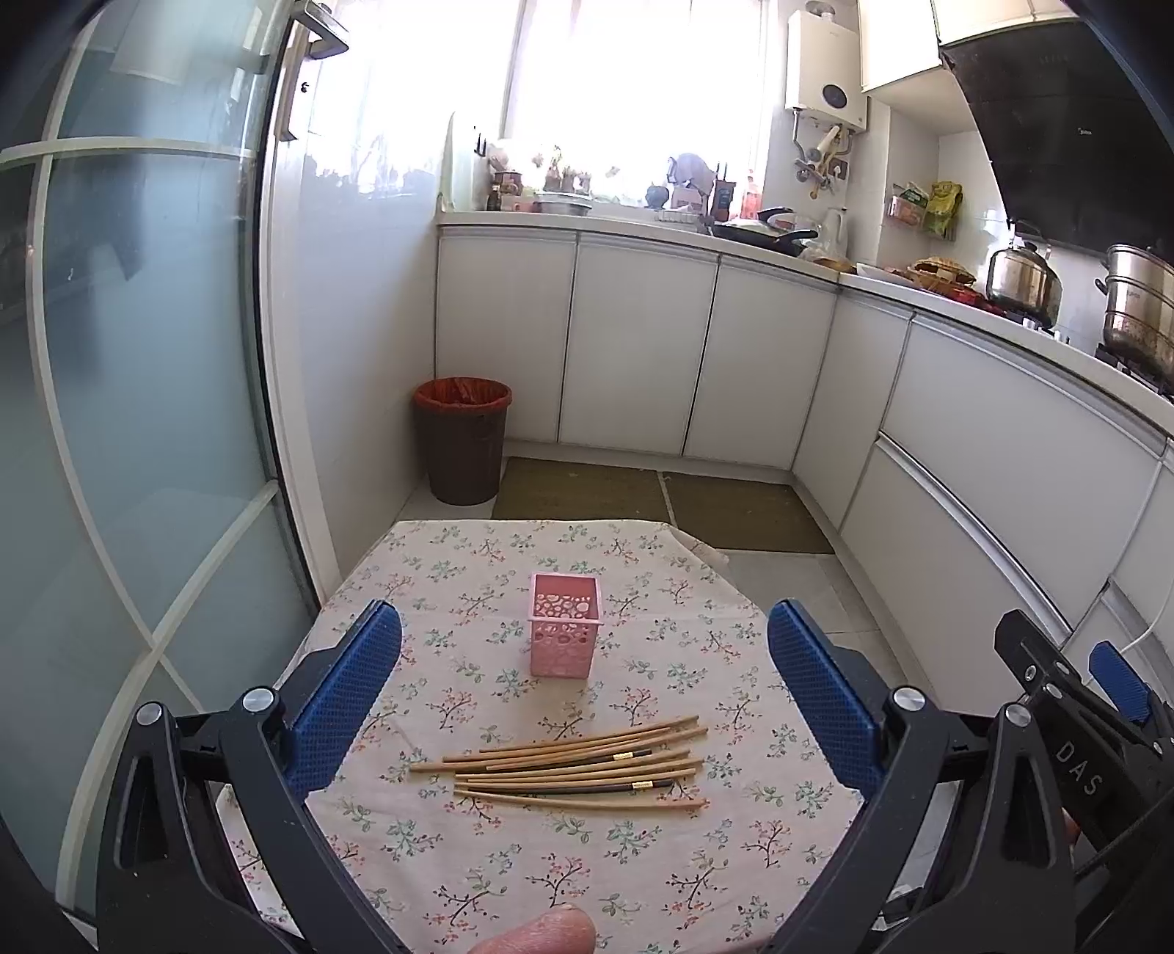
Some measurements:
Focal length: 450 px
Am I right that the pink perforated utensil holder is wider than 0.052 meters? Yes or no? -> yes
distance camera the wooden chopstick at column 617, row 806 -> 0.350 meters
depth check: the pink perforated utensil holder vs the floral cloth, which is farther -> the pink perforated utensil holder
